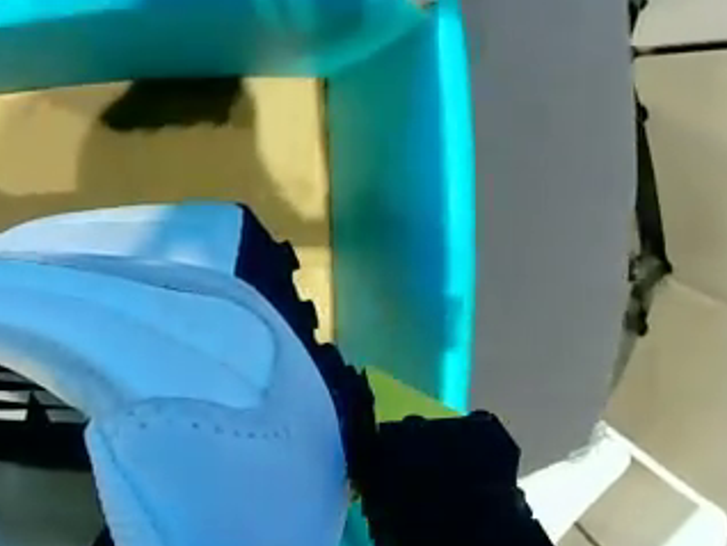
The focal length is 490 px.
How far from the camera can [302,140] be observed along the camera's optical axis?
0.797 feet

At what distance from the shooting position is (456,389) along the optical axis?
0.478 feet

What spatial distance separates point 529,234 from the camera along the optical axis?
307 millimetres

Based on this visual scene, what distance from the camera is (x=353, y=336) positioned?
0.246m

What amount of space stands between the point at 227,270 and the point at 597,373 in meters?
0.364

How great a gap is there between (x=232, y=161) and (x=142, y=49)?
0.096 metres

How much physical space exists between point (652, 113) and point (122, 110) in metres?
1.297

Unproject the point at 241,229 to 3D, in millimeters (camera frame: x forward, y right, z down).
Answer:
(118, -31, -10)

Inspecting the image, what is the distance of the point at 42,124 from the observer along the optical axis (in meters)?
0.200

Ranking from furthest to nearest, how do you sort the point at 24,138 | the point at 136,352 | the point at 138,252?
the point at 24,138 → the point at 138,252 → the point at 136,352

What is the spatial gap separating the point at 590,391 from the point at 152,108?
38.9 cm

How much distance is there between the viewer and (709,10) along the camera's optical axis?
0.808 meters

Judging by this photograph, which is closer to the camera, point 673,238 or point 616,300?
point 616,300

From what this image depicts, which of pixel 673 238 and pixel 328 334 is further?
pixel 673 238

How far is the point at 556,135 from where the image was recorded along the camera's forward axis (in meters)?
0.293

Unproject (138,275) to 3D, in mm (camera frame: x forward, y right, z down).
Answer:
(79, -39, 2)

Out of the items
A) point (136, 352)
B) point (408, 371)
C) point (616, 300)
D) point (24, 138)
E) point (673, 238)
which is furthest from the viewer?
point (673, 238)

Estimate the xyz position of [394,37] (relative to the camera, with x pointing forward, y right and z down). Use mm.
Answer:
(136, 11, -72)

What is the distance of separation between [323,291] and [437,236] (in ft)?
0.473

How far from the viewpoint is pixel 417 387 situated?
16.6cm

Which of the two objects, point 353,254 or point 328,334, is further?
point 328,334

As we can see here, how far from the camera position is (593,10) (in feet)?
0.910

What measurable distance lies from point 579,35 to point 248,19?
0.259 meters
